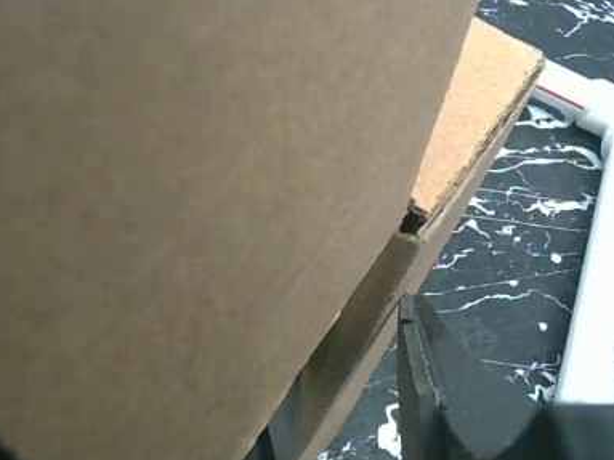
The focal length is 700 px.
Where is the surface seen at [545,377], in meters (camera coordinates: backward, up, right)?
(-0.312, -0.068, 0.111)

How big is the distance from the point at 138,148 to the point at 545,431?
3.0 cm

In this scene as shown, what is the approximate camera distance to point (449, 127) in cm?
12.0

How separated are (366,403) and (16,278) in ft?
0.84

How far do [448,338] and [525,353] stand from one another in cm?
22.7

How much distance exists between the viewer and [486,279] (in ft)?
1.12

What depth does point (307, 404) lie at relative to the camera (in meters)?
0.15

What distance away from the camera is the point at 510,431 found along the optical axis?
0.234ft

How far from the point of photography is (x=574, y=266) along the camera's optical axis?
36.3cm

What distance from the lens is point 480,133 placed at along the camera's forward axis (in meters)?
0.12

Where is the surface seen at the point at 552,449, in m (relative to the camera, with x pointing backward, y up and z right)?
(-0.035, -0.012, 0.013)

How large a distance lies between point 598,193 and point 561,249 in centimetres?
6.3

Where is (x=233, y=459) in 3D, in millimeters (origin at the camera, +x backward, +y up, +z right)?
(-78, -25, -8)

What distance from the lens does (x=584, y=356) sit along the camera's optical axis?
29.6 centimetres

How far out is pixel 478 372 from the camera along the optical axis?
0.308ft

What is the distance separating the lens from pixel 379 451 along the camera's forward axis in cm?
27.3
